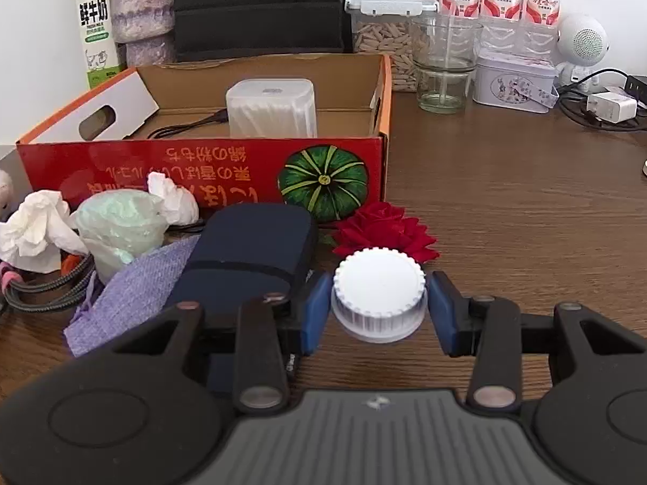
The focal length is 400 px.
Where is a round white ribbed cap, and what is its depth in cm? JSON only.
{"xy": [379, 286], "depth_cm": 12.6}
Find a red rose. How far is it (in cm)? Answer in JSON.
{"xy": [379, 223], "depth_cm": 22.3}
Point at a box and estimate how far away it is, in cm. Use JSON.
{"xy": [94, 146], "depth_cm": 23.8}
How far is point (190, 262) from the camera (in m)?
0.198
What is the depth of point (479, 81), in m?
0.493
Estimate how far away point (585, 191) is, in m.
0.326
